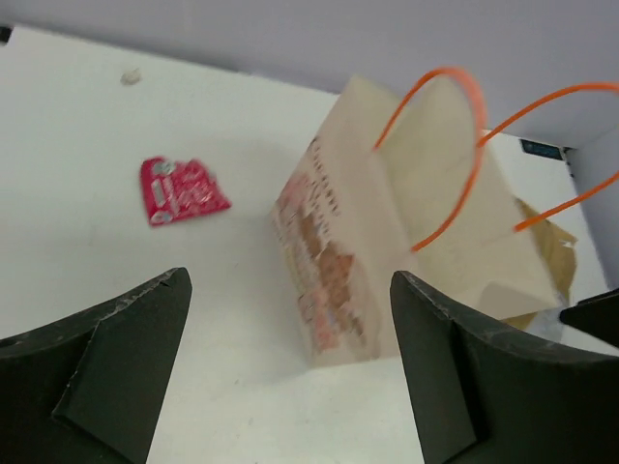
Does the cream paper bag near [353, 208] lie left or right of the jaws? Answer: right
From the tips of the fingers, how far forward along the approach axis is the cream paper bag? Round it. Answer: 13 centimeters
